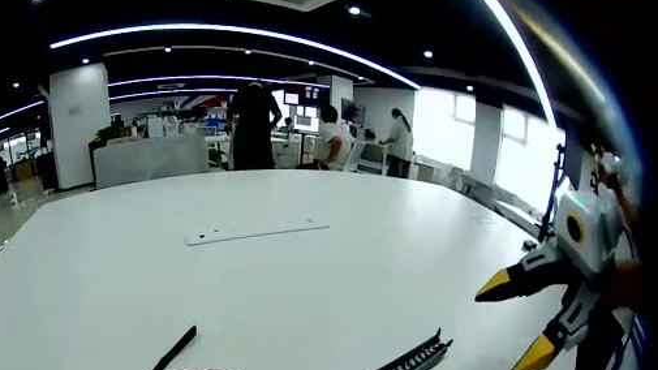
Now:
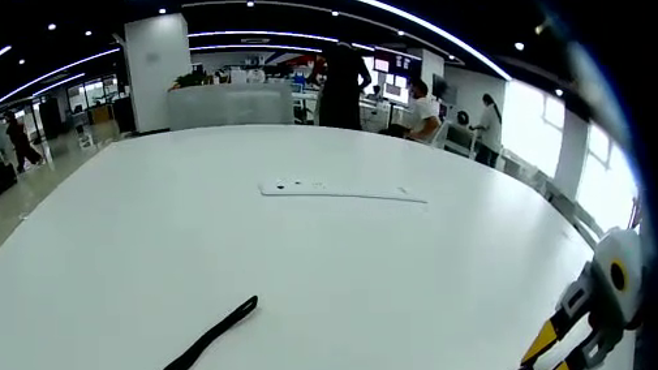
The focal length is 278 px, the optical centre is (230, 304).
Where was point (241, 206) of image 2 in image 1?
[171, 256]
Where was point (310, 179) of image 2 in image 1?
[229, 224]
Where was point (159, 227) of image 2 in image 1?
[103, 282]
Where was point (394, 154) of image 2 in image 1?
[306, 186]
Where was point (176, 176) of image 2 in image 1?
[109, 234]
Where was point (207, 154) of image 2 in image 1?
[134, 210]
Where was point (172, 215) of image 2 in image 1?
[112, 271]
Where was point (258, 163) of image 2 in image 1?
[180, 215]
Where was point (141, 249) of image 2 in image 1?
[91, 303]
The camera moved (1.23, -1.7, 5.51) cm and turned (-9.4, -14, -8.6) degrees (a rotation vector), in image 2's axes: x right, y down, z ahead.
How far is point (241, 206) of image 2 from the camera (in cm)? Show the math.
In image 1: (171, 256)
Lens distortion: small
Without the rotation = (171, 256) rotated by (9.4, 14, 8.6) degrees = (250, 205)
Disparity in x = 250 - 241 = 9 px, too small to triangulate
Depth by eye ≈ 36.8 cm
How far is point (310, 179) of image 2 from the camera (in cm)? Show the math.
In image 1: (229, 224)
Lens distortion: too large to triangulate
Depth by eye ≈ 43.4 cm
